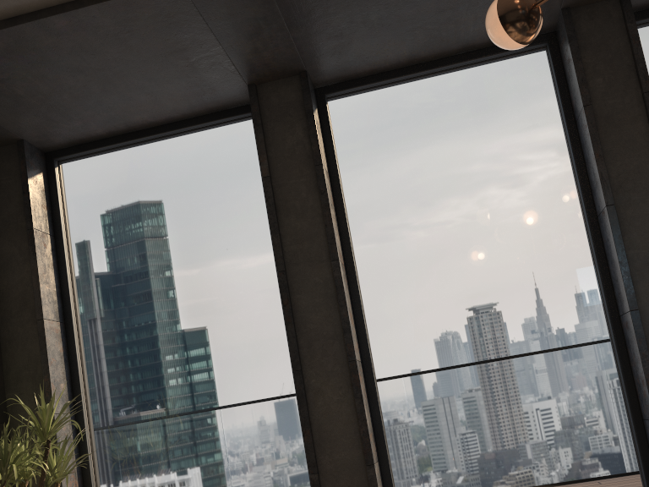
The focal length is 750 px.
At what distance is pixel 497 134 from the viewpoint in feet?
15.5

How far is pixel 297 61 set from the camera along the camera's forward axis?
15.0 ft

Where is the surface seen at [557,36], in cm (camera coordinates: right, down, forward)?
(143, -126, 472)

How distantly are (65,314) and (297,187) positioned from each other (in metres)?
1.79

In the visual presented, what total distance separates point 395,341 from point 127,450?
1.87 m

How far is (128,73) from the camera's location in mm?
4366

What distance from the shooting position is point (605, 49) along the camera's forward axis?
175 inches

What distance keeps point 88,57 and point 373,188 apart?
1.84m

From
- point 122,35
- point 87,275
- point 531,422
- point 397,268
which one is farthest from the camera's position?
point 87,275

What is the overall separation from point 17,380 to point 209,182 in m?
1.76

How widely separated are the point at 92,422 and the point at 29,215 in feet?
4.59

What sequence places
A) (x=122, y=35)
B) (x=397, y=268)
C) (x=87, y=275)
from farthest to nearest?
(x=87, y=275), (x=397, y=268), (x=122, y=35)

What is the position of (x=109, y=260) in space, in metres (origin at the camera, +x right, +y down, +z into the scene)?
(-1.44, 0.12, 4.99)

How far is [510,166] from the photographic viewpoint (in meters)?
4.66

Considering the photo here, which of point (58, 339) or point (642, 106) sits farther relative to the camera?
point (58, 339)

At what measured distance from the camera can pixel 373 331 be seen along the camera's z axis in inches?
181

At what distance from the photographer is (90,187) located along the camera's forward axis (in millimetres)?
5129

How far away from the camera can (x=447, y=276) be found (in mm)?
4582

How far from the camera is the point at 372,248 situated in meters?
4.71

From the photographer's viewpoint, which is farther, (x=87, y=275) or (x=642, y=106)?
(x=87, y=275)

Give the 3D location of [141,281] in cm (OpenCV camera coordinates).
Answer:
(-121, 26, 493)

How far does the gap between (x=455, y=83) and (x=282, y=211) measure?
54.2 inches

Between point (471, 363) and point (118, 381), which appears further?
point (118, 381)
